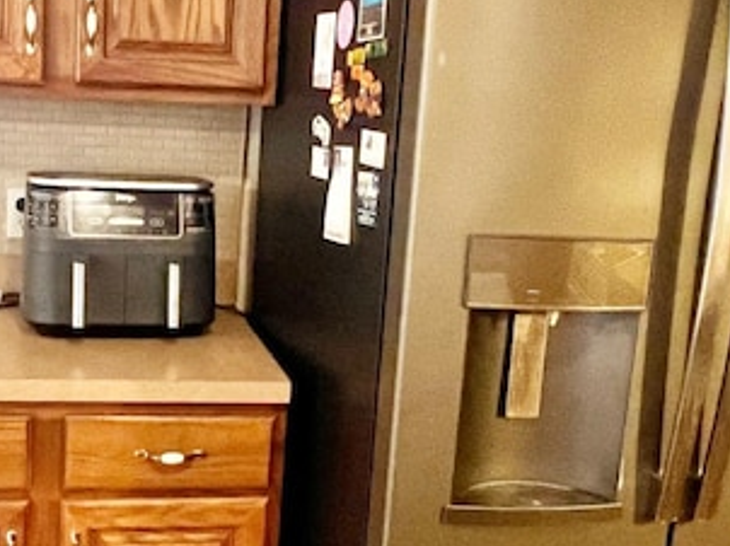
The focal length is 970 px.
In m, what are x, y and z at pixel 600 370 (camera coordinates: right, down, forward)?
(0.32, 0.13, 1.39)

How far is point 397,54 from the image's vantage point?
1311 mm

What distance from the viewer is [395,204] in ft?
4.29

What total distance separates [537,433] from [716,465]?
231 millimetres

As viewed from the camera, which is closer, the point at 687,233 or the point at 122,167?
the point at 687,233

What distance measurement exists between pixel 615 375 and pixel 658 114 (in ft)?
1.15

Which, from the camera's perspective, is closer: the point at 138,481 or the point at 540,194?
the point at 540,194

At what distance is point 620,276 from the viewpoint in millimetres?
1326

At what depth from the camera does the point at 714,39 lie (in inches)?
51.1

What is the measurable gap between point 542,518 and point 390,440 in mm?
235

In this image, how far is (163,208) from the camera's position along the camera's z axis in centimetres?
180

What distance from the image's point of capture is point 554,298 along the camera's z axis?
131 cm

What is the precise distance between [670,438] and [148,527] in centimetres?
83

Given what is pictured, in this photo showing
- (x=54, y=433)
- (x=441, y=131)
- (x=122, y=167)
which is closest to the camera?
(x=441, y=131)

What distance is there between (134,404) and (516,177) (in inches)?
28.5

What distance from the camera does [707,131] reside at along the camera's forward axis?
4.31 ft

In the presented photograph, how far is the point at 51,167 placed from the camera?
2.04 m

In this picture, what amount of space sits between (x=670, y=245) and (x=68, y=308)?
1022mm

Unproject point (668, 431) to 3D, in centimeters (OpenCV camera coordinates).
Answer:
(40, 21, 138)

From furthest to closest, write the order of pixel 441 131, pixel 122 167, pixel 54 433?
pixel 122 167 → pixel 54 433 → pixel 441 131

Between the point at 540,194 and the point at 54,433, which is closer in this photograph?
the point at 540,194

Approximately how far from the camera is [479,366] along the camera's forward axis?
4.51 feet

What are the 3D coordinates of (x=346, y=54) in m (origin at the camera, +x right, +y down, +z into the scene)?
(-0.03, -0.34, 1.50)
